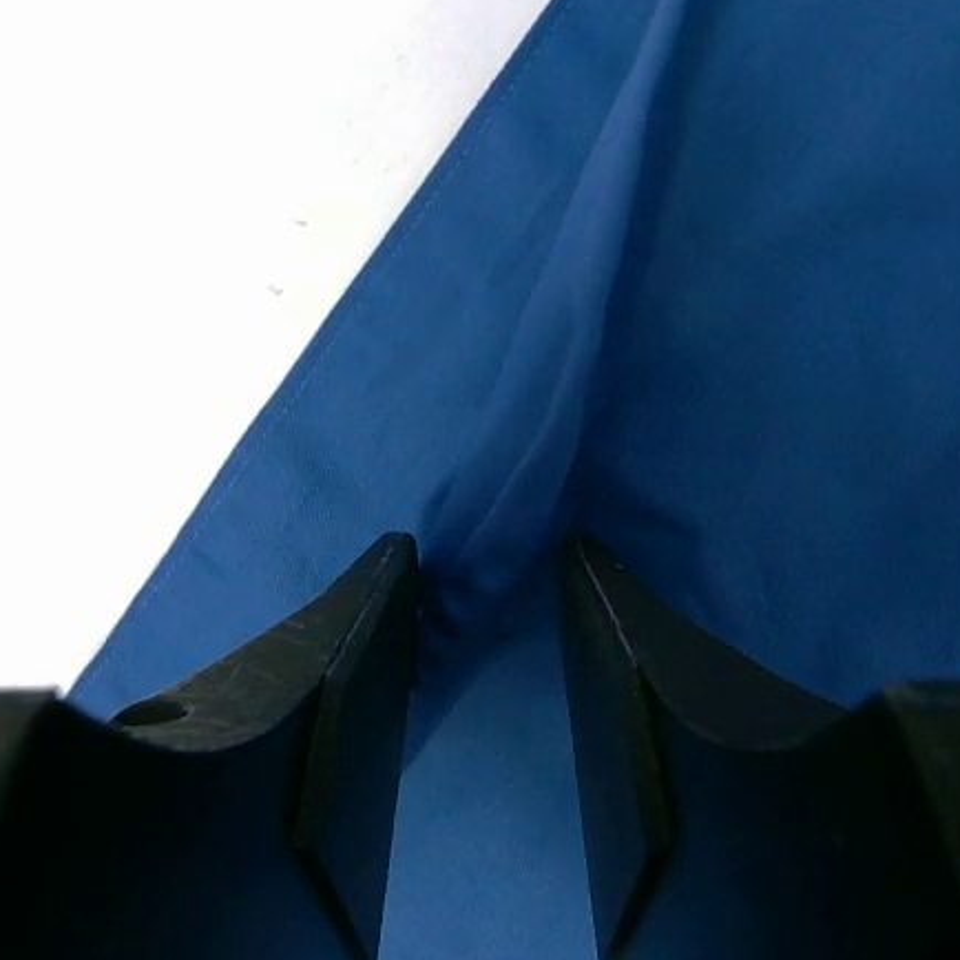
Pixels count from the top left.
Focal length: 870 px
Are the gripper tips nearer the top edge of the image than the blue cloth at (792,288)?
No.
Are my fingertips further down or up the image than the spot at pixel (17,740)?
The fingertips are further up in the image.
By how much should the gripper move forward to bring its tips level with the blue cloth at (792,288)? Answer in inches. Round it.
1 inch.
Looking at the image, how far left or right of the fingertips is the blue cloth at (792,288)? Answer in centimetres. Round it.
5 centimetres to the right.
